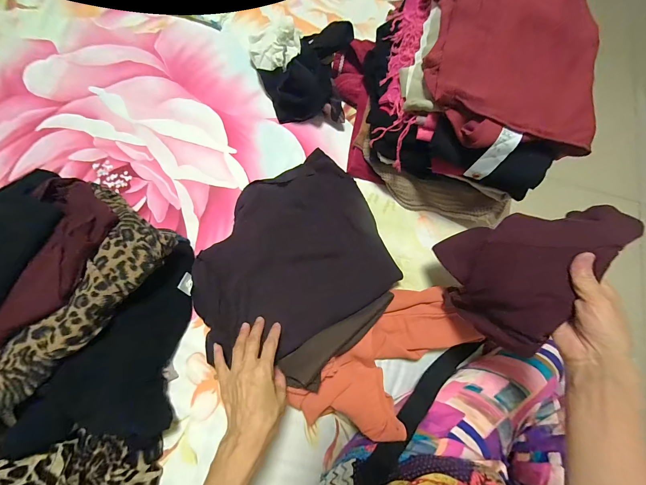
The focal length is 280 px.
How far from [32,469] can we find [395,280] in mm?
543

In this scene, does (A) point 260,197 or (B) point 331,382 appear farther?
(A) point 260,197

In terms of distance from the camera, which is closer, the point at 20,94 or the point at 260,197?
the point at 260,197

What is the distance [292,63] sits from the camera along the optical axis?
0.52m

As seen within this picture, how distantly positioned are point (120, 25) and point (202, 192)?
45.1cm

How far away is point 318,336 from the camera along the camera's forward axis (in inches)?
16.93

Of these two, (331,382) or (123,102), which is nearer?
(331,382)

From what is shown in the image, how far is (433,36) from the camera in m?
0.44

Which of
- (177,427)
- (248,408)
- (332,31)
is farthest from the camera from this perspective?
(332,31)

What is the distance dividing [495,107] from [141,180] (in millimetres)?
583

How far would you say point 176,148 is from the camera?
0.54 m

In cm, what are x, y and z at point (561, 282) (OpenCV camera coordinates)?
(26.3, 4.5, 31.3)

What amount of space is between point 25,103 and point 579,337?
3.137 feet

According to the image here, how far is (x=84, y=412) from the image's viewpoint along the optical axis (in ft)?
1.23

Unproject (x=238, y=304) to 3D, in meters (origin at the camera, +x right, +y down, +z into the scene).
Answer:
(-0.132, 0.097, 0.446)

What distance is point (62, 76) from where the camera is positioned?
1.868ft

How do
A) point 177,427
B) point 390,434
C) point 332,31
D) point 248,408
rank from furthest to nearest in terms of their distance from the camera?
point 332,31
point 177,427
point 390,434
point 248,408

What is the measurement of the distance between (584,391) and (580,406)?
0.053 ft

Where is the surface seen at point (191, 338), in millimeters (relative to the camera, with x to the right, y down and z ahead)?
(-212, 155, 456)

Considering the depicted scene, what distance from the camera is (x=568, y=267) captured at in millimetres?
312

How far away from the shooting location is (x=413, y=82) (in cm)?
41.9

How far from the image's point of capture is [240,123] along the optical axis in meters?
0.57

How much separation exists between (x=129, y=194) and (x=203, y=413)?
0.39 metres
